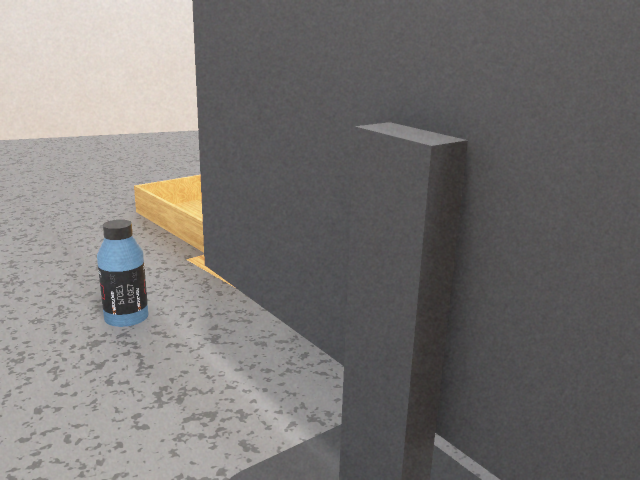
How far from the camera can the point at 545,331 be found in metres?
0.28

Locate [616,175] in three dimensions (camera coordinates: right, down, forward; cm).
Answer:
(11.6, -2.5, 24.0)

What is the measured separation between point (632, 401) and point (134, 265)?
1.734 ft

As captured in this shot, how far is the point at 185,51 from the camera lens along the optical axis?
3.73m

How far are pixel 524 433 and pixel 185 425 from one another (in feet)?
1.04

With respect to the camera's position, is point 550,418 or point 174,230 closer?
point 550,418

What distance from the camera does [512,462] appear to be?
0.31 meters

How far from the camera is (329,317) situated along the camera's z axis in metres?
0.42

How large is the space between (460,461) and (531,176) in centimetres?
30.2

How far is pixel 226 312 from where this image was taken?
2.353 feet

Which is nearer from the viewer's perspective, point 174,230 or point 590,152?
point 590,152

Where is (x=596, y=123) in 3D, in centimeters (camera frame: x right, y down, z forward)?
(11.0, -4.6, 24.2)

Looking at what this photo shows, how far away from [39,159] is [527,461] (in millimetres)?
1334

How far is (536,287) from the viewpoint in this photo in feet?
0.92

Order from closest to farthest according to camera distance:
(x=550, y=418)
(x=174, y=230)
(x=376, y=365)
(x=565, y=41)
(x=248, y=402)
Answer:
(x=565, y=41) < (x=550, y=418) < (x=376, y=365) < (x=248, y=402) < (x=174, y=230)

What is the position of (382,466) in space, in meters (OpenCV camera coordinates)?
(0.037, 0.134, 0.361)

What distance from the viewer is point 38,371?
594mm

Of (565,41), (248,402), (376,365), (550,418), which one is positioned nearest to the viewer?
(565,41)

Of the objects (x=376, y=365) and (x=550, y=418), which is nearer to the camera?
(x=550, y=418)

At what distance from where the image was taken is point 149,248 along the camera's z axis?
897 millimetres

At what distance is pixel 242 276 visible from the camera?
517 mm

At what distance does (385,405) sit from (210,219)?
0.27 meters

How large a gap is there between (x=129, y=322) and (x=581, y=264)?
537 mm
